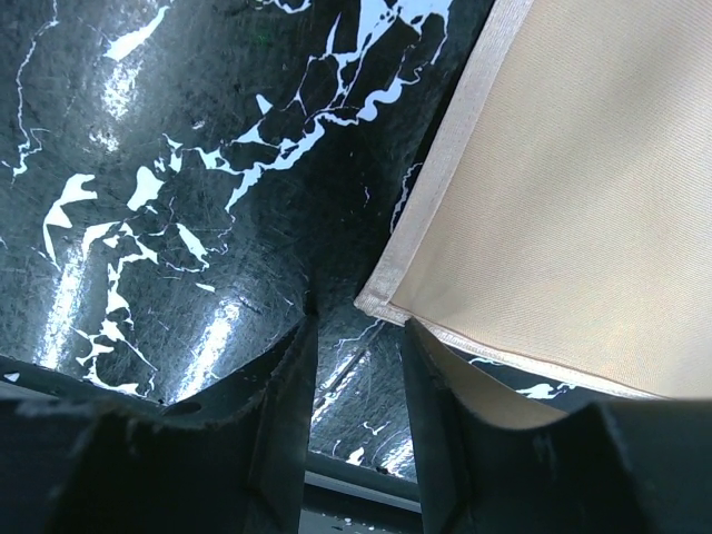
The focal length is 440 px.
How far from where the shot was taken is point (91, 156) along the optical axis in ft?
0.380

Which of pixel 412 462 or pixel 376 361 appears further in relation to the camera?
pixel 412 462

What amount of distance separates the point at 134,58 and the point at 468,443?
0.363 ft

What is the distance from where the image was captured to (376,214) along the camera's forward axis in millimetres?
129

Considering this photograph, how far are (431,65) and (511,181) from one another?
4.0 centimetres

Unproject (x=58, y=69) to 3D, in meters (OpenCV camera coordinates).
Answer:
(-0.073, -0.049, 0.104)

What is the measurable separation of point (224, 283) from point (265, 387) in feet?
0.204

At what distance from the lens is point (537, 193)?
12.7cm

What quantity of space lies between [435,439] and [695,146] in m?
0.110

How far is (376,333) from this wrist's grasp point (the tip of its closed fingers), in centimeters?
1.0

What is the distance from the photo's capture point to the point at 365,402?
176 mm

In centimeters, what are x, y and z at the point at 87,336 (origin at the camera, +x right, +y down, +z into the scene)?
(-9.5, 2.3, 15.1)

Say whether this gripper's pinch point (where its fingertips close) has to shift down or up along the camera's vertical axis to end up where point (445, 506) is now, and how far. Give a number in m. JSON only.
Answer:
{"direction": "down", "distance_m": 0.022}

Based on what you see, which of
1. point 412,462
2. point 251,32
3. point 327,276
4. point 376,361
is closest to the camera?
point 251,32

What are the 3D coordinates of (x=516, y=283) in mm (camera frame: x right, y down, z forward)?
(52, 4, 144)

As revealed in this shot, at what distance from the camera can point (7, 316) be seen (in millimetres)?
144

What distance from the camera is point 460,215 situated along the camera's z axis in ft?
0.425

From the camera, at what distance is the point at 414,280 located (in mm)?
142

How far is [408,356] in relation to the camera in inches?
5.17

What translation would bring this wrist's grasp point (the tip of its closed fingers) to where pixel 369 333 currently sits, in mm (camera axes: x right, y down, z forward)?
(5, 2, 6)

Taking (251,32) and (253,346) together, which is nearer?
(251,32)

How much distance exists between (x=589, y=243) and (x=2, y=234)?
178 mm

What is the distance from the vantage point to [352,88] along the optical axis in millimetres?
109

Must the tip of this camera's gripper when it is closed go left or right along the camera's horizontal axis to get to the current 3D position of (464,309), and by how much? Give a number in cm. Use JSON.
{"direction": "right", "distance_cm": 3.8}

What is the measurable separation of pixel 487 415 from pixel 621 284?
0.343 ft

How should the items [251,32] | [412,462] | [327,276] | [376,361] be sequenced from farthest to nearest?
1. [412,462]
2. [376,361]
3. [327,276]
4. [251,32]

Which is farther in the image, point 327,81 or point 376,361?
point 376,361
